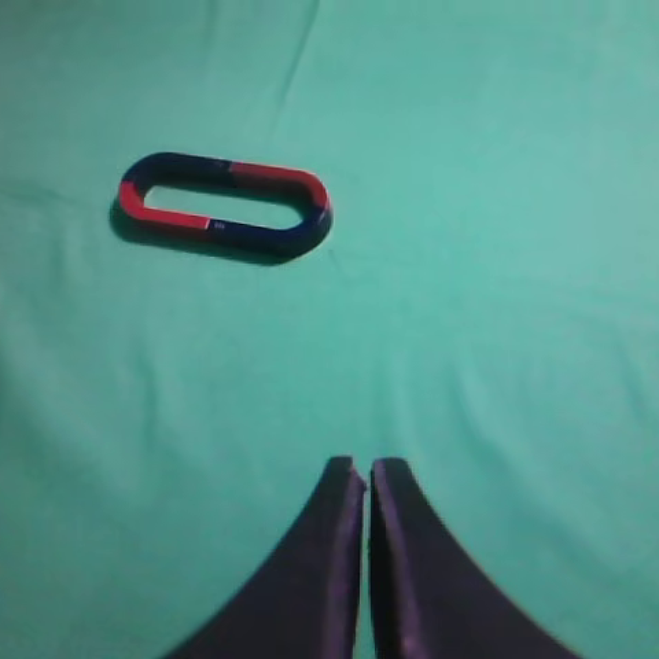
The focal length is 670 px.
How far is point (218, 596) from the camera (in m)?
0.374
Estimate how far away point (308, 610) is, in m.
0.070
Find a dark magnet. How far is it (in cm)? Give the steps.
Location: (269, 234)
Edges: (118, 190), (330, 218)
Size in the image = √((330 - 118)² + (218 - 190)²) = 214 px
Real size ≈ 15.4 cm
Depth = focal length · real size / size in the image = 670 · 15.4 / 214 = 48.2 cm
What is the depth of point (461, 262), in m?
0.458
